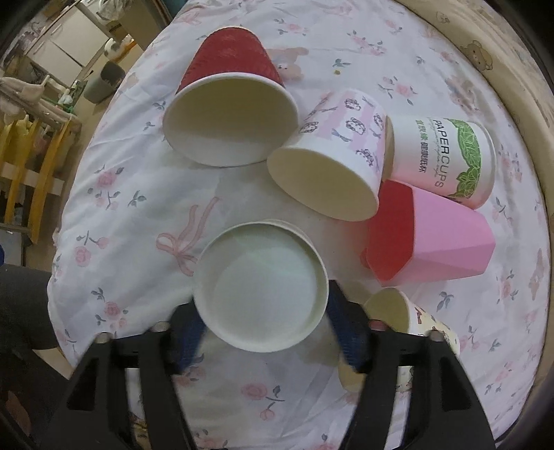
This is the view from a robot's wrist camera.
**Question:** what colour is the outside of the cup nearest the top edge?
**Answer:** dark red

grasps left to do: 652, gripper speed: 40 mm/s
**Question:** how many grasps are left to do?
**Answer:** There are 652 grasps left to do.

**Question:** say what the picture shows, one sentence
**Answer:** Several cups sit on a pale floral cloth, with dark gripper fingers reaching in from the bottom edge.

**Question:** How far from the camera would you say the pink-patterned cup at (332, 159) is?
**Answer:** 0.093 metres.

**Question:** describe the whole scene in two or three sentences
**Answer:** A gripper's two dark fingers are at a round white cup in the middle of a flower-printed cloth. Other cups with different designs lie on their sides above and to the right of it. Part of the floor and some clutter show at the upper left.

